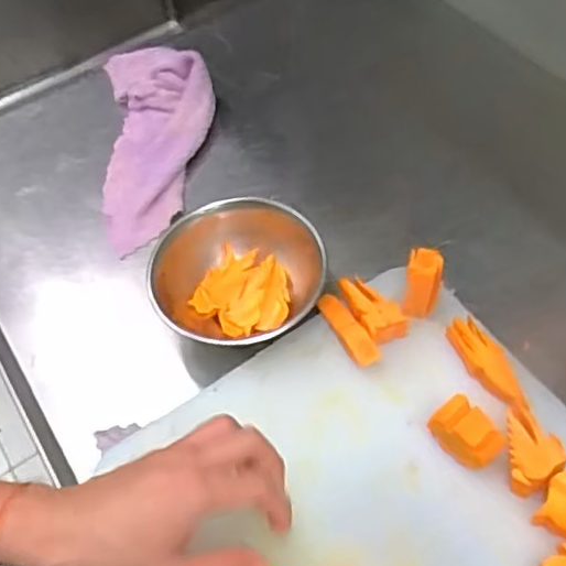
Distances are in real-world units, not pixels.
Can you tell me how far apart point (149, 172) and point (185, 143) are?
50 millimetres

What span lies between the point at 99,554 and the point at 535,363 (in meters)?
0.401

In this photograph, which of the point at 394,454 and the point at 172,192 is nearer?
the point at 394,454

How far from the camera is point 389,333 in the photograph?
22.52 inches

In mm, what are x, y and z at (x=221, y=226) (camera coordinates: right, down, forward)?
(-58, -54, 650)

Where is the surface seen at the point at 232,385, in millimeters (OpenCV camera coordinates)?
(-42, 87, 578)

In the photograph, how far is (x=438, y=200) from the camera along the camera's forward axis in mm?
688

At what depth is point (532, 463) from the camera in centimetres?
49.0

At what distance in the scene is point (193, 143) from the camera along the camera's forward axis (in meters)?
0.745

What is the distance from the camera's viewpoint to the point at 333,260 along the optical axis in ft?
2.250

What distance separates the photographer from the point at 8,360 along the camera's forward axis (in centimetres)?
63.9

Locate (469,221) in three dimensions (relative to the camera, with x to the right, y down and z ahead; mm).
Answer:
(185, -61, 670)

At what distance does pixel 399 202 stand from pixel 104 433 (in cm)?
36.5

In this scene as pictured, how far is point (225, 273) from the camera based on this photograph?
25.23 inches

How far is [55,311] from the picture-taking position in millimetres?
667

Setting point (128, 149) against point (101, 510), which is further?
point (128, 149)

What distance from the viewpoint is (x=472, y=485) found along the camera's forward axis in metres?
0.518

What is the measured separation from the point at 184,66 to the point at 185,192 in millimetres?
150

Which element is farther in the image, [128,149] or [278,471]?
[128,149]

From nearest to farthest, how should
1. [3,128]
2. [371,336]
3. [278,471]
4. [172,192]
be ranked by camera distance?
[278,471] < [371,336] < [172,192] < [3,128]

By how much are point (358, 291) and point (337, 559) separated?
212 millimetres

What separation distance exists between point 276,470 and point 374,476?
111 mm

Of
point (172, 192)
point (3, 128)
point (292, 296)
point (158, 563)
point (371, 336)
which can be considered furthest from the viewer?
point (3, 128)
